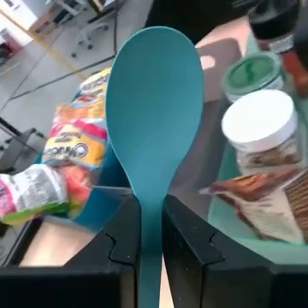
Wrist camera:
1. Need depth of the white-lidded jar at pixel (259, 128) from the camera. [m] Answer in JSON.
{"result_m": 0.182}
2. How far off is the brown packet at pixel (281, 201) from the surface at (153, 291) in m? Answer in JSON.
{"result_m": 0.096}
3. What distance separates the surface at (86, 108) from the camera in m? Answer in JSON.
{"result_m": 0.407}
4. Length of the straight line joining the white-lidded jar at pixel (259, 128) and the green-lidded jar at pixel (251, 76) in m? Answer in JSON.
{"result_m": 0.055}
5. Which lies at a shorter distance from the camera: the brown packet at pixel (281, 201) or the green-lidded jar at pixel (251, 76)? Answer in JSON.
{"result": "brown packet"}
